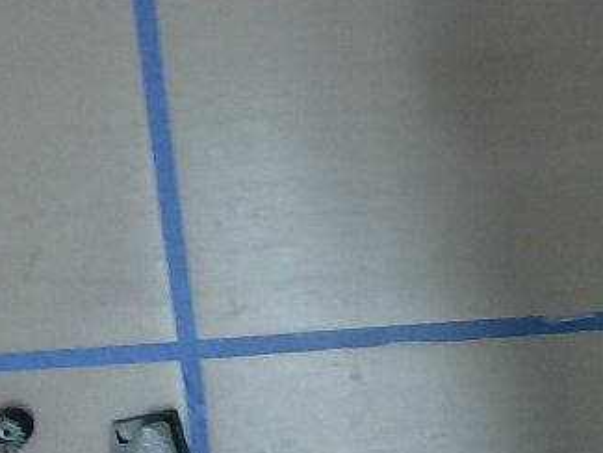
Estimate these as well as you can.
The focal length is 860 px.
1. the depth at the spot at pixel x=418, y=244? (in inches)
Roughly 17 inches.
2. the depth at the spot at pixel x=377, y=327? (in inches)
Roughly 17 inches.
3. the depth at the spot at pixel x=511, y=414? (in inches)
Roughly 18 inches.
